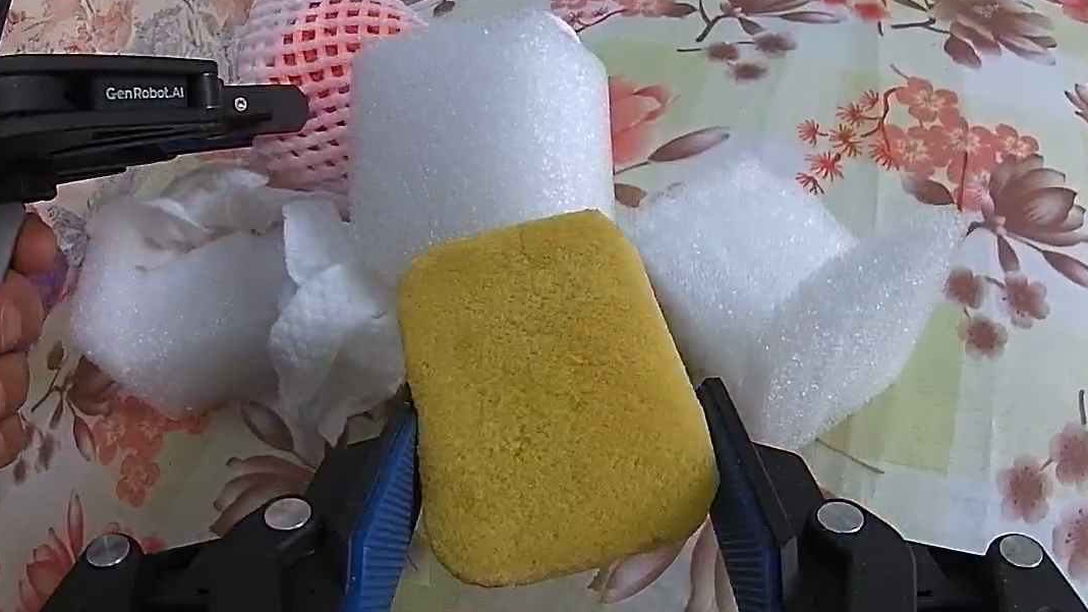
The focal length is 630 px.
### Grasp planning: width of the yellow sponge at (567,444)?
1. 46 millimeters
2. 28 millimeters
1

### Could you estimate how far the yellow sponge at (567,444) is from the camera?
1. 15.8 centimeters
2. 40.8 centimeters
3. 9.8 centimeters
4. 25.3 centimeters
3

